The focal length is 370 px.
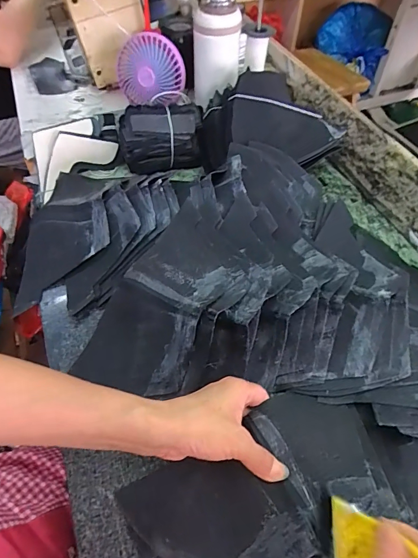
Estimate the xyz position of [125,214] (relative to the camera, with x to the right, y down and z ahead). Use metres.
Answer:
(-0.111, -0.085, 0.484)

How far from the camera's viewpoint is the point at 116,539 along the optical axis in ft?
1.04

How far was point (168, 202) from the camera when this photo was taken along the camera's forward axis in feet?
1.59

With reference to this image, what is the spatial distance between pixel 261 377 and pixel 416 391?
0.525 feet

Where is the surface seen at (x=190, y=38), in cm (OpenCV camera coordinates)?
(-3.5, -43.3, 66.4)

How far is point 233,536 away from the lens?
307 mm

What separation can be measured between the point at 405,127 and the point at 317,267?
5.215 ft

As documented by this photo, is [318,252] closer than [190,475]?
No

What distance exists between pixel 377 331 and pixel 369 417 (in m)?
0.09

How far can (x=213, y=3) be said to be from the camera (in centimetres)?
55.8

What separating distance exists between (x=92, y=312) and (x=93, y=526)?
221mm

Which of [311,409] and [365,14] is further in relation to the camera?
[365,14]

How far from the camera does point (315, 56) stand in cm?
130.3

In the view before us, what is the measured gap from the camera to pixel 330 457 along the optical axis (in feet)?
1.10

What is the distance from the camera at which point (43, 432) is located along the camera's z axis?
0.900 ft

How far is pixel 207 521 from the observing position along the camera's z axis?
1.036ft

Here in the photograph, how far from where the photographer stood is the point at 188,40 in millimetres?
668

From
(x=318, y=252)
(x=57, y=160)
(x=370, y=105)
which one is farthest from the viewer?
(x=370, y=105)

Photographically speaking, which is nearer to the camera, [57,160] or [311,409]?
[311,409]

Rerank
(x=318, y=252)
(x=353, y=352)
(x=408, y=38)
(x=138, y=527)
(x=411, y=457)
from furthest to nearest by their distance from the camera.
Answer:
1. (x=408, y=38)
2. (x=318, y=252)
3. (x=353, y=352)
4. (x=411, y=457)
5. (x=138, y=527)

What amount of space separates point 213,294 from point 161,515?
0.21m

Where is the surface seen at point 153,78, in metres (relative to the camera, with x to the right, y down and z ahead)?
(-0.096, -0.342, 0.627)

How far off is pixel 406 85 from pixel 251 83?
1.61 meters
